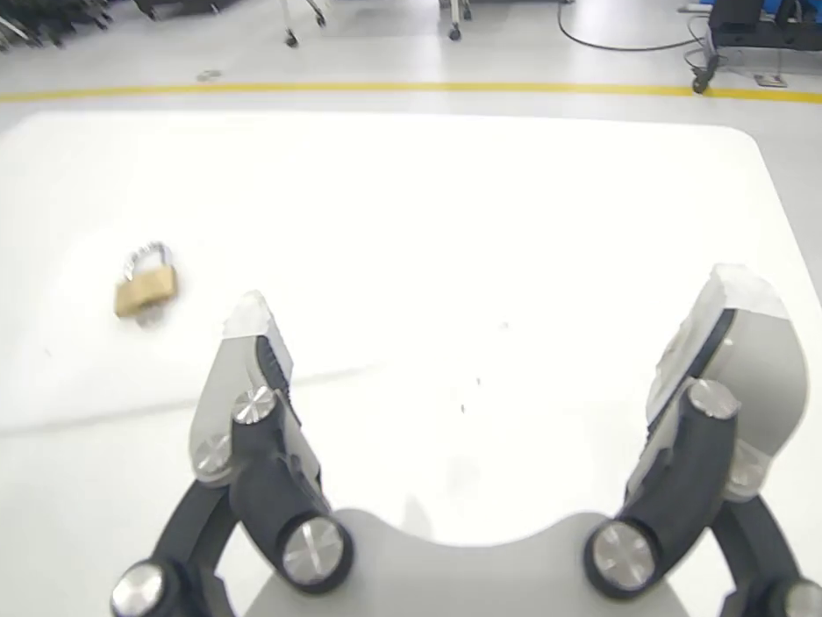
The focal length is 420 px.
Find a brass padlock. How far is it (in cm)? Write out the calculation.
Position in the image: (152, 287)
Edges: (116, 291), (172, 266)
Apparent size = sqrt((172 - 116)^2 + (291 - 266)^2) = 61 px
Real size: about 5.0 cm
Depth = focal length * real size / apparent size = 420 * 5.0 / 61 = 34.4 cm
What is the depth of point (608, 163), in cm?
40.1
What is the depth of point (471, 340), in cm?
28.8
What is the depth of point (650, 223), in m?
0.347
